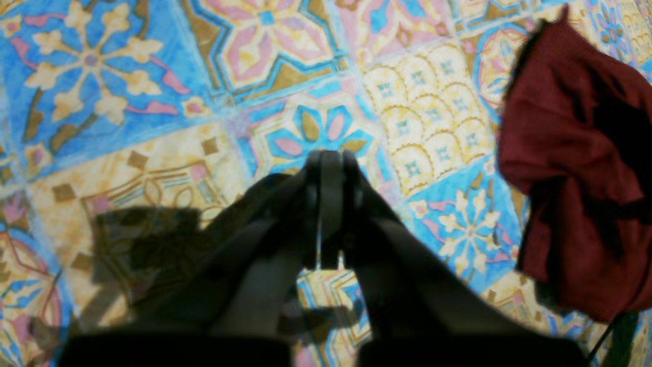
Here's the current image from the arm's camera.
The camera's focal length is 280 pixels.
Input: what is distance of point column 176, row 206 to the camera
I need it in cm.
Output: 14.0 centimeters
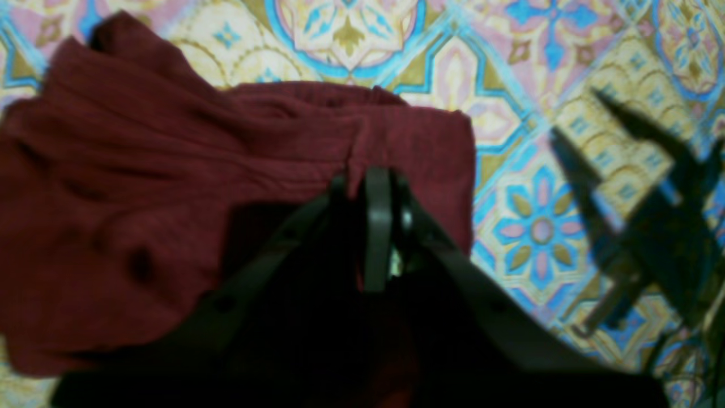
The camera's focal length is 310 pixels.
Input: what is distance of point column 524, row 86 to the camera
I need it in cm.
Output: 18.8 centimeters
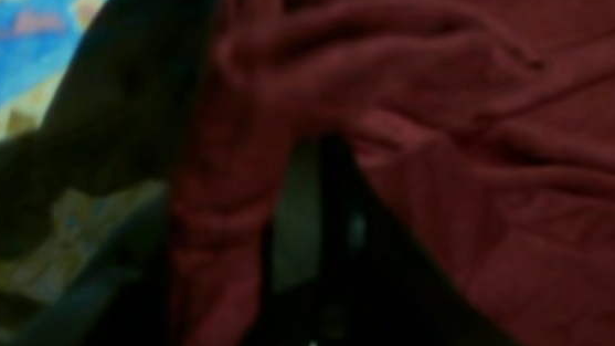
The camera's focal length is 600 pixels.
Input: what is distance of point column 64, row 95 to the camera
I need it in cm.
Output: 17.1 centimeters
